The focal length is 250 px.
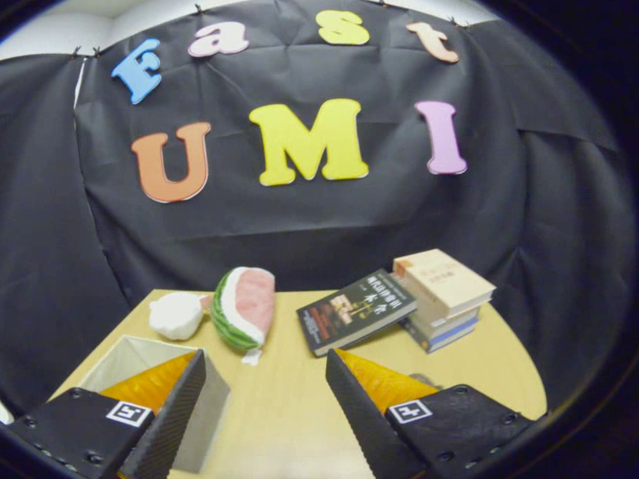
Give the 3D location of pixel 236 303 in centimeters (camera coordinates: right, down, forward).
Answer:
(-18.0, 16.4, 51.1)

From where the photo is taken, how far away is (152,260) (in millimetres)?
824

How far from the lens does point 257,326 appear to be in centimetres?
49.9

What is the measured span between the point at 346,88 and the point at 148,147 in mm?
742

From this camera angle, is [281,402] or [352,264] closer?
[281,402]

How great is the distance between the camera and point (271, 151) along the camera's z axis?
0.732m

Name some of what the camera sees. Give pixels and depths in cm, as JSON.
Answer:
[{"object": "storage box", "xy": [134, 356], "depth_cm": 32.6}, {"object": "plush watermelon slice", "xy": [243, 308], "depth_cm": 51.0}, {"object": "white plush toy", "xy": [175, 315], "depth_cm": 49.4}, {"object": "dark-covered book", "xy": [355, 312], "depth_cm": 54.8}, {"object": "wooden table", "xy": [289, 425], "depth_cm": 31.3}]

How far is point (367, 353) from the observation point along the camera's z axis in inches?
19.70

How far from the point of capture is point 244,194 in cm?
77.0

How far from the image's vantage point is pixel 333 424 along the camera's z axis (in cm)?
31.4

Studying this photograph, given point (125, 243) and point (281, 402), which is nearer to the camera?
point (281, 402)

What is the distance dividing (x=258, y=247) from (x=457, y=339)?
69.4 centimetres

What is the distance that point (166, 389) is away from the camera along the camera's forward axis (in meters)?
0.077

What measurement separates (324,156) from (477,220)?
0.661 m

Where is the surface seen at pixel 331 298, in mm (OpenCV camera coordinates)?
(33, 173, 620)

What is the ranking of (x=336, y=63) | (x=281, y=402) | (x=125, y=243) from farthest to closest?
(x=125, y=243), (x=336, y=63), (x=281, y=402)

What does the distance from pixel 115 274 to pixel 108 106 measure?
0.895 m

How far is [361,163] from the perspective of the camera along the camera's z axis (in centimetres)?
75.7
